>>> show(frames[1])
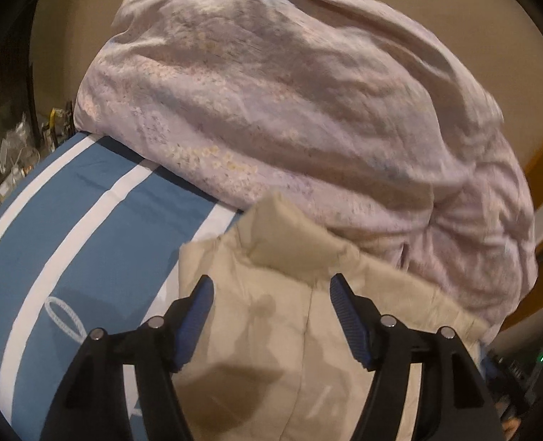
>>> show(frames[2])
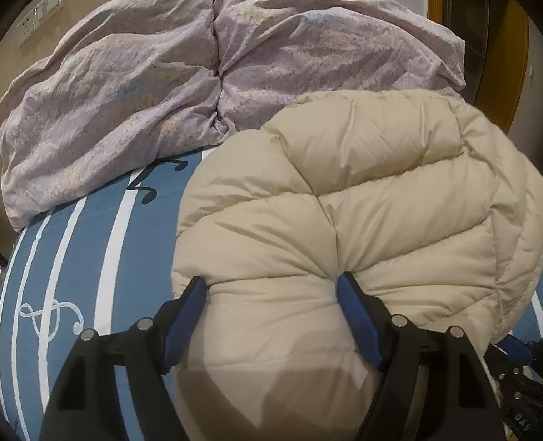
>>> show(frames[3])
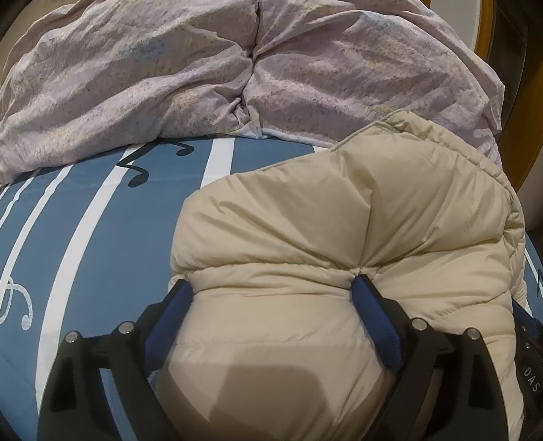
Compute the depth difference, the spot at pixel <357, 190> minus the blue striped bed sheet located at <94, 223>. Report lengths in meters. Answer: -0.07 meters
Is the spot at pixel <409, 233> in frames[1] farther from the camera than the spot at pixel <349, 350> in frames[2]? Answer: yes
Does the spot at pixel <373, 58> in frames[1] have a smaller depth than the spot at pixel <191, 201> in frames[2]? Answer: no
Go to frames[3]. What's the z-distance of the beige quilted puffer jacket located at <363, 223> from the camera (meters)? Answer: 0.10 meters
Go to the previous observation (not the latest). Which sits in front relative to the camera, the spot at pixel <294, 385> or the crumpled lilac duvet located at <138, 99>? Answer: the spot at pixel <294, 385>
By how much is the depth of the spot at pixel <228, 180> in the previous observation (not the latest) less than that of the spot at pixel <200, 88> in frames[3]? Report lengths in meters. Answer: 0.11 meters
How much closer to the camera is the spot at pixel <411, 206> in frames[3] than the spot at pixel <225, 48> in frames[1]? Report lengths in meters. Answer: 0.09 meters
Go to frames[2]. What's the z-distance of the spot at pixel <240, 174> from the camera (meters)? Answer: 0.12 meters
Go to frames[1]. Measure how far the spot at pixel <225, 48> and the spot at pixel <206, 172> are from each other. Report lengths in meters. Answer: 0.15 meters
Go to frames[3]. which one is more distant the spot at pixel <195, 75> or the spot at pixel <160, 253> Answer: the spot at pixel <195, 75>
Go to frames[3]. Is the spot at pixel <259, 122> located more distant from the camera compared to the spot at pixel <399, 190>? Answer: yes
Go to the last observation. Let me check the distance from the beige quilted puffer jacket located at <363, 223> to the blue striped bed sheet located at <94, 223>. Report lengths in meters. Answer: 0.23 meters
